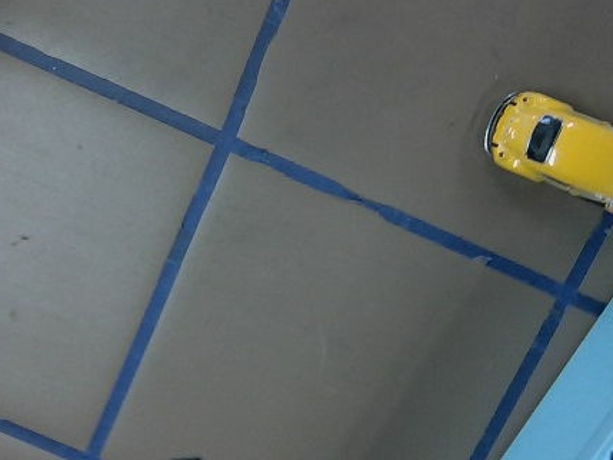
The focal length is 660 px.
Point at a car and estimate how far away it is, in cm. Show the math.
Pixel: (539, 139)
Opposite edges: (572, 194), (602, 121)
Span in the image = sqrt((602 - 572)^2 + (194 - 121)^2) = 79 px
Physical span ≈ 4.3 cm
Depth = focal length * physical span / span in the image = 660 * 4.3 / 79 = 35.9 cm
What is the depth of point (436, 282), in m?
0.425
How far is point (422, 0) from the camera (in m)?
0.391
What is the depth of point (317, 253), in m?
0.423
